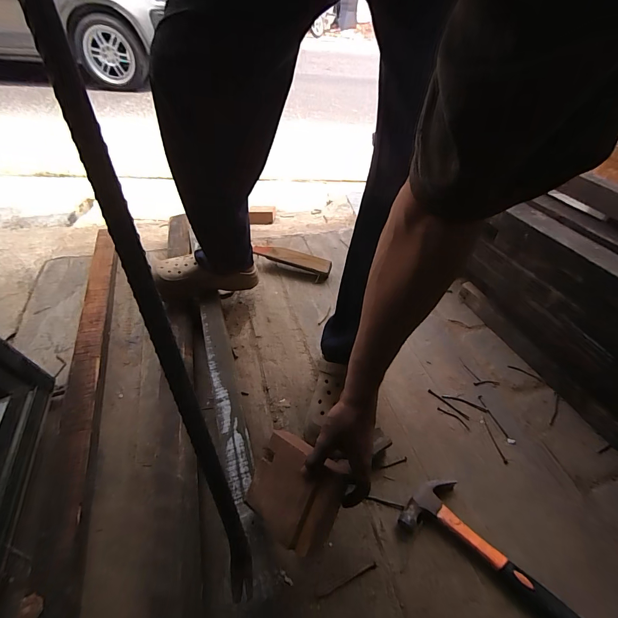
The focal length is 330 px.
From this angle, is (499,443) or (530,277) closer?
(499,443)

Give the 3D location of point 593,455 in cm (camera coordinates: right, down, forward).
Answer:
(58.6, 30.2, 69.0)

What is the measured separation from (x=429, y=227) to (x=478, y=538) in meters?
0.560

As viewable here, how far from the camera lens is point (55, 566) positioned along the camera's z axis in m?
0.461

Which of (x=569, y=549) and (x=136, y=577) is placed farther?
(x=569, y=549)

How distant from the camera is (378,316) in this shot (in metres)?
0.336

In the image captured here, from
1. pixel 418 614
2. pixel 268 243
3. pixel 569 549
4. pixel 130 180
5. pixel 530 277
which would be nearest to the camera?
pixel 418 614

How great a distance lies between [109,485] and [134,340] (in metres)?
0.346

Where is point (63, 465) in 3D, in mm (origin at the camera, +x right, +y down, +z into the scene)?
(-402, 256, 547)

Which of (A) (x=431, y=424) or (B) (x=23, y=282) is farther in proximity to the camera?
(B) (x=23, y=282)

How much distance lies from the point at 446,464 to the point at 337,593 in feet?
0.965

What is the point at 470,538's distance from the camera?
21.89 inches

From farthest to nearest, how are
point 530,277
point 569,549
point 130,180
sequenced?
1. point 130,180
2. point 530,277
3. point 569,549

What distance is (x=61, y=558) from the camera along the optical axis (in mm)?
470

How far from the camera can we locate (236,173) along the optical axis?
623mm

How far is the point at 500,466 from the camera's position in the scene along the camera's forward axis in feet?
2.188

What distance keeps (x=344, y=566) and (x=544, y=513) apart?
388mm

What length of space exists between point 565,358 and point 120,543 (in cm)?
93.4

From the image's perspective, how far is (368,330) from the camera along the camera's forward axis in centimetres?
35.1

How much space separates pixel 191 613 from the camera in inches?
17.61

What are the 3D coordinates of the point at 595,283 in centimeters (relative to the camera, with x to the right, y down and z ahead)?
(57.0, -5.1, 66.6)

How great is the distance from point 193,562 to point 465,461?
0.508m

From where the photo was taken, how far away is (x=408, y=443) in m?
0.680
